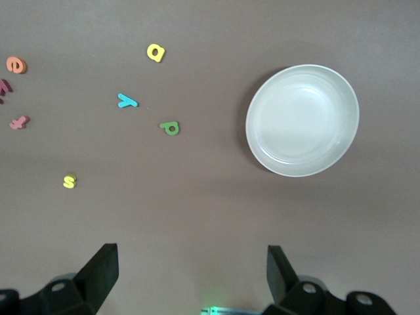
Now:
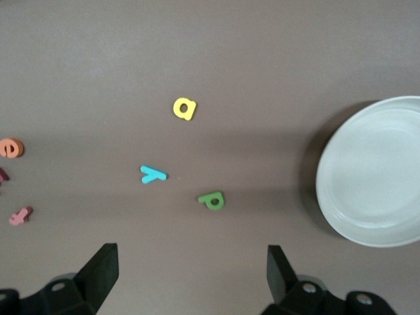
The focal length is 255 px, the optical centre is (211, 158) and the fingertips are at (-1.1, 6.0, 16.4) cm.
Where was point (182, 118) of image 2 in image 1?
[153, 60]
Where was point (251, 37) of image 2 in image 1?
[209, 4]
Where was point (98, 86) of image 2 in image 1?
[90, 26]
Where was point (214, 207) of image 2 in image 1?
[171, 133]
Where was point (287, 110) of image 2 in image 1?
[231, 64]
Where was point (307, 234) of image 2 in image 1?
[239, 164]
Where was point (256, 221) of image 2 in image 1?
[202, 149]
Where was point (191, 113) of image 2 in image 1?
[160, 57]
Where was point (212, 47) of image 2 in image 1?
[180, 8]
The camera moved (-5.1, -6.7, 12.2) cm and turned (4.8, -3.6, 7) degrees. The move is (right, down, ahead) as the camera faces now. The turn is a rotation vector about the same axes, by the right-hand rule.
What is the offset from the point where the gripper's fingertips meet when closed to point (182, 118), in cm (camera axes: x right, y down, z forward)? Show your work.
Match in image 1: (153, 60)
Lens distortion: small
Corrected for the turn = (153, 60) rotated by (-4.8, 3.6, -7) degrees = (161, 91)
Shift in y = 91 - 118 = -27 px
Pixels from centre = 91 - 158 = -67 px
Depth = (focal length · move down - pixels from centre · move ahead) / shift = (255 · (-6.7) - (-67) · 12.2) / (-27) = (-1708.5 - (-817.4)) / (-27) = -891.1 / (-27) = 33.0 cm
Right of the camera = (x - centre x) · depth / focal length = (182 - 211) · 33.0 / 255 = -3.8 cm
Down from the camera = (y - centre y) · depth / focal length = (118 - 158) · 33.0 / 255 = -5.2 cm
Offset = (right, down, depth) - fingertips = (-3.8, -5.2, 33.0) - (-1.1, 6.0, 16.4) = (-2.7, -11.2, 16.6) cm
Between the fingers? no
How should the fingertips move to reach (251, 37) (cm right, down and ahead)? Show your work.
Match in image 1: (209, 4)
Lens distortion: small
Corrected for the turn = (209, 4) rotated by (-4.8, 3.6, -7) degrees = (208, 32)
Shift in x = 208 - 251 = -43 px
Pixels from centre = 208 - 211 = -3 px
Depth = (focal length · move right - pixels from centre · move ahead) / shift = (255 · (-5.1) - (-3) · 12.2) / (-43) = (-1300.5 - (-36.6)) / (-43) = -1263.9 / (-43) = 29.4 cm
Right of the camera = (x - centre x) · depth / focal length = (251 - 211) · 29.4 / 255 = 4.6 cm
Down from the camera = (y - centre y) · depth / focal length = (37 - 158) · 29.4 / 255 = -14.0 cm
Offset = (right, down, depth) - fingertips = (4.6, -14.0, 29.4) - (-1.1, 6.0, 16.4) = (5.7, -20.0, 13.0) cm
Between the fingers? no
